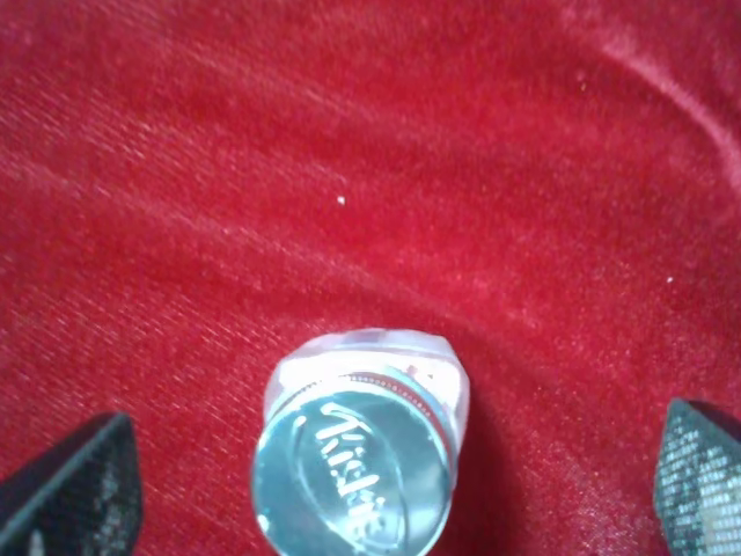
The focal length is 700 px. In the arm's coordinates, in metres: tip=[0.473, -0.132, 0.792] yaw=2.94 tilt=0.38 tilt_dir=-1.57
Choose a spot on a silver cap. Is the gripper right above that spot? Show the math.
Silver cap: at (353, 469)
Spot straight below the gripper: (394, 460)
Gap right in the image ~ -0.006 m
Gap up in the image ~ 0.003 m
Image right, in the arm's axes = (cos(yaw), sin(yaw)) = (cos(2.94), sin(2.94)) = (-0.980, 0.200)
Image up, in the arm's axes = (-sin(yaw), cos(yaw)) = (-0.200, -0.980)
Move = gap right * image right + gap up * image up = -0.006 * (-0.980, 0.200) + 0.003 * (-0.200, -0.980) = (0.005, -0.004) m
New position = tip + move = (0.473, -0.132) + (0.005, -0.004) = (0.478, -0.136) m
Distance to move = sqrt(0.005**2 + (-0.004)**2) = 0.006 m
Lined up (within 0.02 m)? 0.006 < 0.02, so yes
